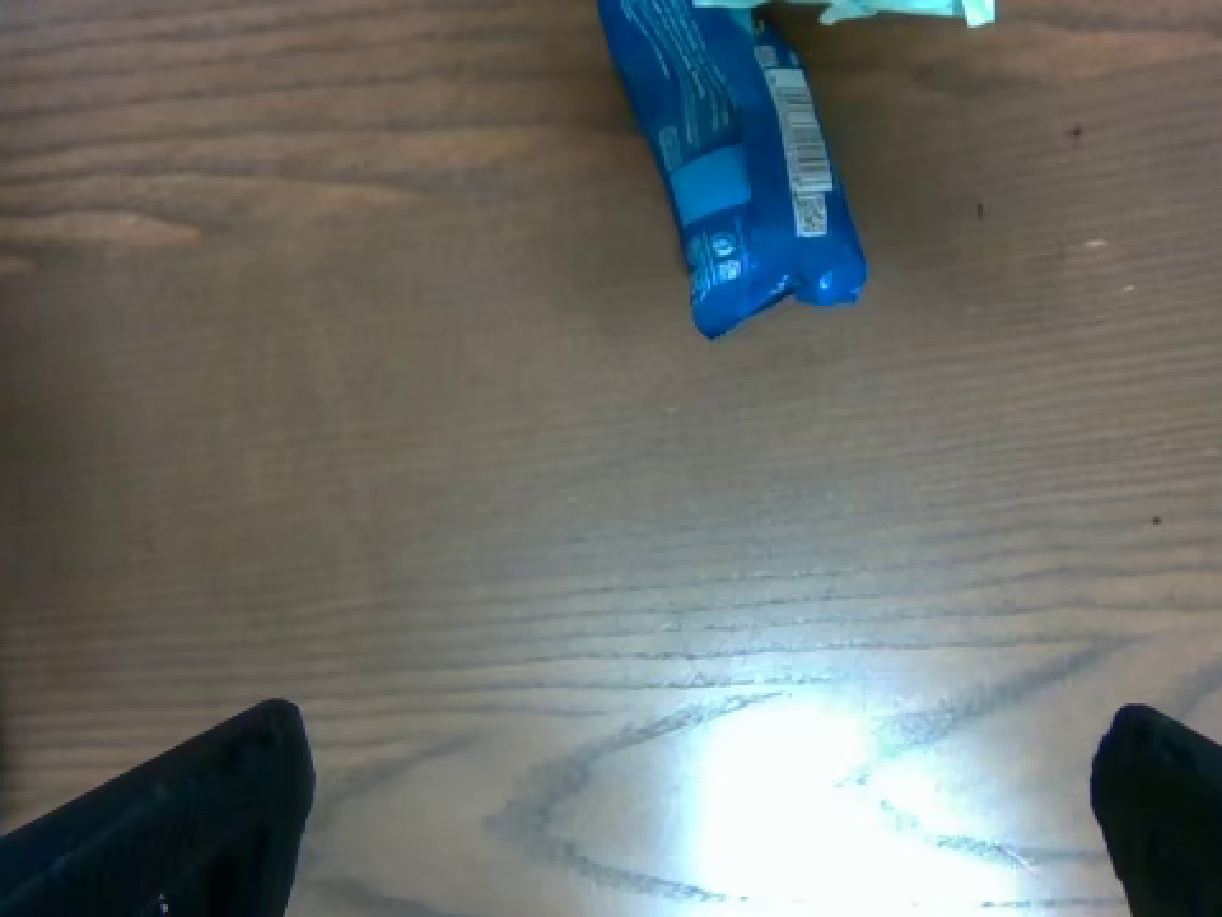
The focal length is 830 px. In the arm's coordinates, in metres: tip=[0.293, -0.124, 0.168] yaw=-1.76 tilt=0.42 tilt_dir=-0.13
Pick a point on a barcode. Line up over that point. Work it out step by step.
Barcode: pixel (787, 90)
Where the gripper would land: (708, 543)
Gap right in the picture ≈ 0.022 m
Gap up in the picture ≈ 0.134 m
Picture right, in the arm's axes = (cos(yaw), sin(yaw)) = (cos(-1.76), sin(-1.76)) = (-0.188, -0.982)
Picture up, in the arm's axes = (-sin(yaw), cos(yaw)) = (0.982, -0.188)
Move = gap right × picture right + gap up × picture up = 0.022 × (-0.188, -0.982) + 0.134 × (0.982, -0.188) = (0.127, -0.047) m
Target = tip + move = (0.293, -0.124) + (0.127, -0.047) = (0.420, -0.171) m
Distance to move = √(0.127² + (-0.047)²) = 0.135 m
Lined up before moving (within 0.02 m)? 0.135 ≥ 0.02, so no
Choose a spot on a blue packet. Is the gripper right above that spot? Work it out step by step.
Blue packet: pixel (709, 67)
Where the gripper would land: (708, 543)
Gap right in the picture ≈ 0.000 m
Gap up in the picture ≈ 0.140 m
Picture right, in the arm's axes = (cos(yaw), sin(yaw)) = (cos(-1.76), sin(-1.76)) = (-0.188, -0.982)
Picture up, in the arm's axes = (-sin(yaw), cos(yaw)) = (0.982, -0.188)
Move = gap right × picture right + gap up × picture up = 0.000 × (-0.188, -0.982) + 0.140 × (0.982, -0.188) = (0.137, -0.026) m
Target = tip + move = (0.293, -0.124) + (0.137, -0.026) = (0.430, -0.150) m
Distance to move = √(0.137² + (-0.026)²) = 0.139 m
Lined up (within 0.02 m)? 0.139 ≥ 0.02, so no
